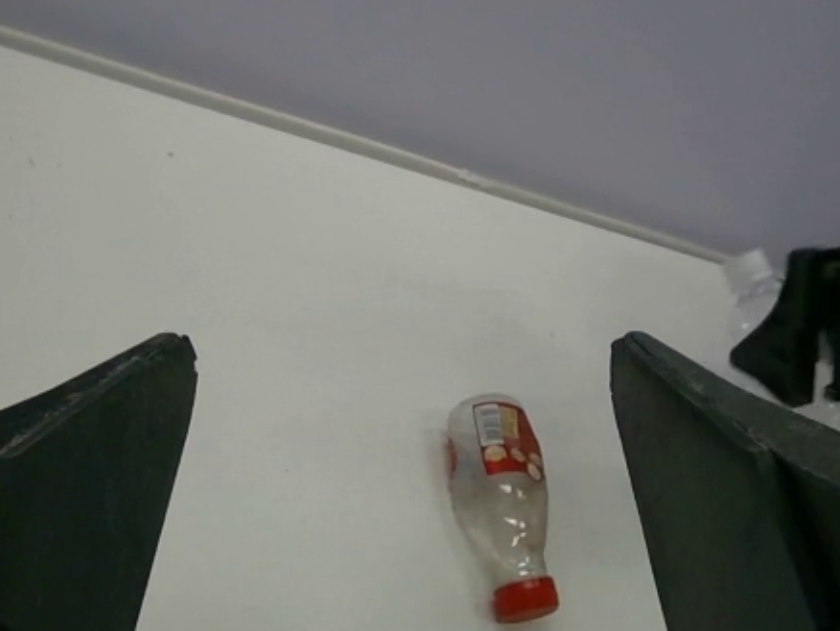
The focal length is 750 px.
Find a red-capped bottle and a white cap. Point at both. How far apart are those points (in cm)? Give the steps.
Red-capped bottle: at (496, 474), depth ≈ 50.5 cm
White cap: at (744, 274), depth ≈ 95.9 cm
Offset across the image ≈ 37.9 cm
Depth offset = 95.9 - 50.5 = 45.4 cm
Total distance = √(offset across the image² + depth offset²) = √(37.9² + 45.4²) = 59.1 cm
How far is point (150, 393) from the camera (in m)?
0.125
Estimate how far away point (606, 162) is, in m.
0.882
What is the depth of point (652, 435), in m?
0.126
